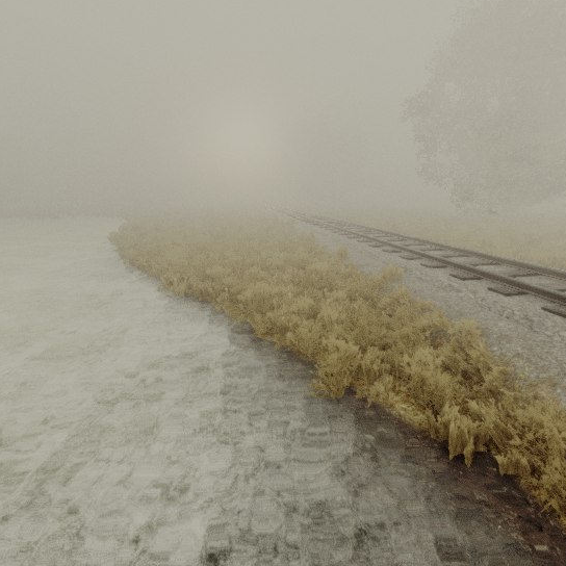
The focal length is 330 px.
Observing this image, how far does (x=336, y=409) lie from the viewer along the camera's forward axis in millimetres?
4292

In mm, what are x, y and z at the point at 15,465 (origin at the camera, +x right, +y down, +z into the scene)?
(-2949, 2007, 3936)

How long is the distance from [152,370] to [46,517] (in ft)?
8.05

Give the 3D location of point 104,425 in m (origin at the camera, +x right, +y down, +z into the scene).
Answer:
(-2.26, 1.80, 4.45)

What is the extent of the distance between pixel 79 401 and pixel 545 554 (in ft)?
18.0

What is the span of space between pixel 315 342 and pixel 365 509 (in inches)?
120

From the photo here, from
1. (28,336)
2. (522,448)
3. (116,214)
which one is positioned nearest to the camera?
(522,448)

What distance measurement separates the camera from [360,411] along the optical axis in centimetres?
420

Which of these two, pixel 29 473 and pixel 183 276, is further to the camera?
pixel 183 276

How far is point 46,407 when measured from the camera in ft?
16.2

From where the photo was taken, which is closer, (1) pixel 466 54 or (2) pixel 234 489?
(2) pixel 234 489

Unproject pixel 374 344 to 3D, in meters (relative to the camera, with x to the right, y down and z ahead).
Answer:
(1.54, 1.03, 5.58)

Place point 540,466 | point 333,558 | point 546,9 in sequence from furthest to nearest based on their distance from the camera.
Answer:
1. point 546,9
2. point 540,466
3. point 333,558

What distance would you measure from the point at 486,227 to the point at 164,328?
64.8 ft

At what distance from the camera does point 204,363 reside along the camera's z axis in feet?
18.7

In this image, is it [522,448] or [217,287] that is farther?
[217,287]

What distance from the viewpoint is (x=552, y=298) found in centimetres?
565

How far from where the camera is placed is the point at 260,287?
7.47 metres

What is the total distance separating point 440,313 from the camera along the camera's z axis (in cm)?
549

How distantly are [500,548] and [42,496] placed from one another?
414 centimetres

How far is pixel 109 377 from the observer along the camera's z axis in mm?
5570

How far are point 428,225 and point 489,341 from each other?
58.3 feet

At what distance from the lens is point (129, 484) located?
140 inches
